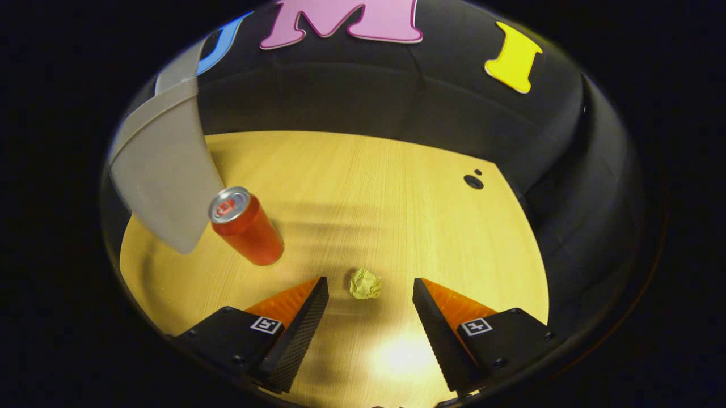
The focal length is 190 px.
Say the depth of point (248, 198).
5.8 inches.
dist point (282, 194) to point (362, 256)?
7.4 inches.
Looking at this photo, would you say point (308, 164) is nearer to the camera than point (340, 317)? Answer yes or no.
No.
how far is it point (340, 317) to point (416, 94)
19.8 inches.
Along the optical axis, what's the offset from point (362, 256) to point (392, 182)?
4.3 inches.
Camera-to-point (416, 94) range?
13.2 inches.
Tell me how far it is between point (392, 182) and point (308, 164).
7.2 inches.
How far does point (282, 194) lie from the point of view of this shot?
11.8 inches.
